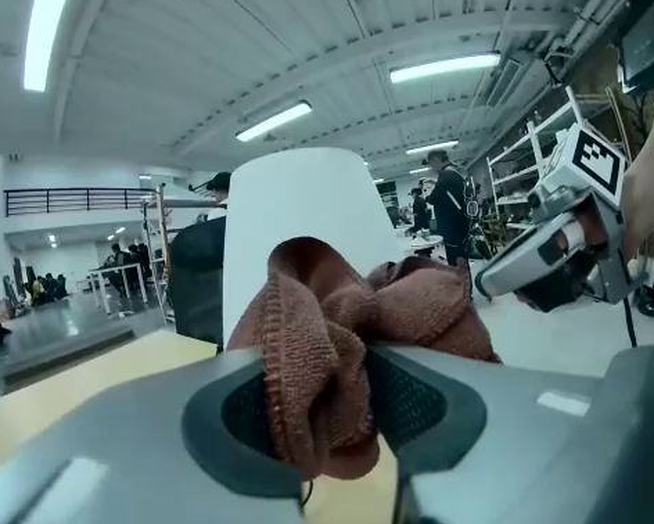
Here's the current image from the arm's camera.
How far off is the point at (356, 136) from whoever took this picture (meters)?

3.63 metres

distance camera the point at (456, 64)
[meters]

1.32 metres

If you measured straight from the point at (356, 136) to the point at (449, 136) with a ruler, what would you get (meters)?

2.44 metres

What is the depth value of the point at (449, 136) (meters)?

4.00 metres

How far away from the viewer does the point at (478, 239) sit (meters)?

1.80 metres

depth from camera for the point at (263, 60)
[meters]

1.51 metres

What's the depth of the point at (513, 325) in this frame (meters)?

1.40 metres

